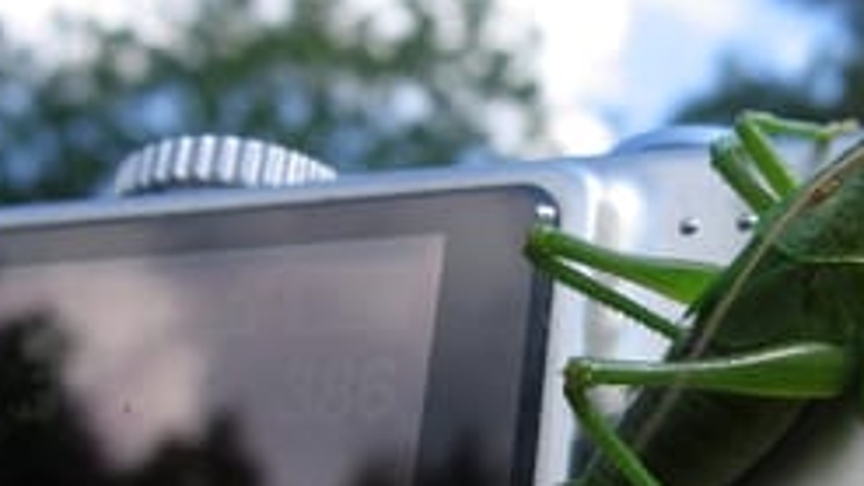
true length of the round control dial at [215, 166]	0.014 m.
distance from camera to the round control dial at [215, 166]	0.168 m.
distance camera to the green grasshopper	0.145 m.
